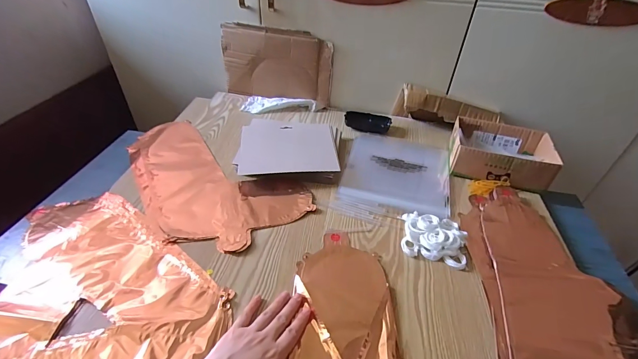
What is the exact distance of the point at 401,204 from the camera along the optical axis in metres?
0.59

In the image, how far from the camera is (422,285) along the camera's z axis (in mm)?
467

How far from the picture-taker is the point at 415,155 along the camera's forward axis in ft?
2.30

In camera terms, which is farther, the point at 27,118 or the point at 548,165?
the point at 27,118

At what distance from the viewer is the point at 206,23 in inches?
43.10

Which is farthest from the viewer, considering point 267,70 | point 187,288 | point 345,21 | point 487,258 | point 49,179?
point 49,179

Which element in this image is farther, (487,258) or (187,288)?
(487,258)

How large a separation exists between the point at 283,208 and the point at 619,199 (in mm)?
1071

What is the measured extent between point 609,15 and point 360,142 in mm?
549

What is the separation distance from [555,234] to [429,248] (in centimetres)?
23.5

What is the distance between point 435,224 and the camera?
0.52 m

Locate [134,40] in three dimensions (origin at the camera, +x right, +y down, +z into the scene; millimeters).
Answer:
(-573, -433, 998)

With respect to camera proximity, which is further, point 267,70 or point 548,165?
point 267,70

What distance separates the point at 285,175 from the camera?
65.4cm

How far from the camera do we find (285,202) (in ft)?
1.91

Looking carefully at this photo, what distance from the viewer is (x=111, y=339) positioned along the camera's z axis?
389mm

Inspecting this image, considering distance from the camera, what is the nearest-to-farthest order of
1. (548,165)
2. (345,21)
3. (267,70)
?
(548,165) → (345,21) → (267,70)

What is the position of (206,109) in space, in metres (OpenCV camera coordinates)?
(-0.297, -0.185, 0.844)

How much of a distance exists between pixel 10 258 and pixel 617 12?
1.17m

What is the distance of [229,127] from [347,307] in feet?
1.69

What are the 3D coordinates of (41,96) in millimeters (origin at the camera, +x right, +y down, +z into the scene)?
(-833, -250, 964)

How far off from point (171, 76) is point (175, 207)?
726 millimetres

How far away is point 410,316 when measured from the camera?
43.1cm
